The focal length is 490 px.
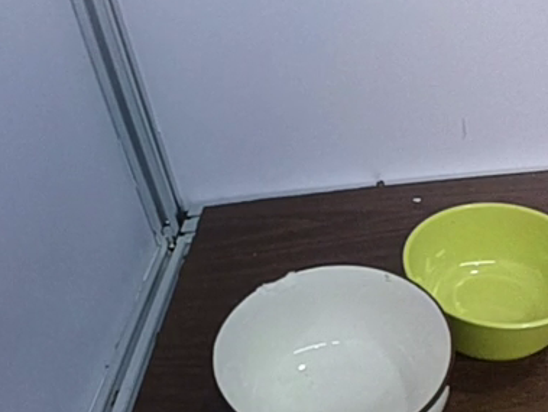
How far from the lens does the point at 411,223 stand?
1.305 ft

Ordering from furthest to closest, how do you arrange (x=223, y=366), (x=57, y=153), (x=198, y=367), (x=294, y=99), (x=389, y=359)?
1. (x=294, y=99)
2. (x=57, y=153)
3. (x=198, y=367)
4. (x=389, y=359)
5. (x=223, y=366)

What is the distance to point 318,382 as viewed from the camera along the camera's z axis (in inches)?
9.64

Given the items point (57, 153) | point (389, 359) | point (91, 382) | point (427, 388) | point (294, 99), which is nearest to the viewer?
point (427, 388)

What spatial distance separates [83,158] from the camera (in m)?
0.383

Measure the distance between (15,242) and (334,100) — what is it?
0.308 meters

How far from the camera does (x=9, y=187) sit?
11.07 inches

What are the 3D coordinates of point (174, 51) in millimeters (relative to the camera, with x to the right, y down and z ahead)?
(-93, -148, 442)

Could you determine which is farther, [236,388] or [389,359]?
[389,359]

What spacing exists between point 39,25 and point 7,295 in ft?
0.705

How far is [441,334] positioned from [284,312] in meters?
0.086

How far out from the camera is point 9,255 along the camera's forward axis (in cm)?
26.9

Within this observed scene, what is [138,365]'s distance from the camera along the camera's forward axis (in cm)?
31.3

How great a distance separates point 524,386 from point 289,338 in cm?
13.8

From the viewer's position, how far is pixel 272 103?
0.461m

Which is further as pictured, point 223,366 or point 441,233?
point 441,233

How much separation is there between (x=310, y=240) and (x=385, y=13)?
0.213 metres

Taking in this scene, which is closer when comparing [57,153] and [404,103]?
[57,153]

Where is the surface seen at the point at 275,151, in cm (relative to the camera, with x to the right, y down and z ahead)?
(0.2, -5.5, 48.5)

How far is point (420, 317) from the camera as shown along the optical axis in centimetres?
22.7

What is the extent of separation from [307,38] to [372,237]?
188 mm

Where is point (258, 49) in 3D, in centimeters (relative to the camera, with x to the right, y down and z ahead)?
(-1.3, -14.5, 43.5)

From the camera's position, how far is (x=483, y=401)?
23.5cm
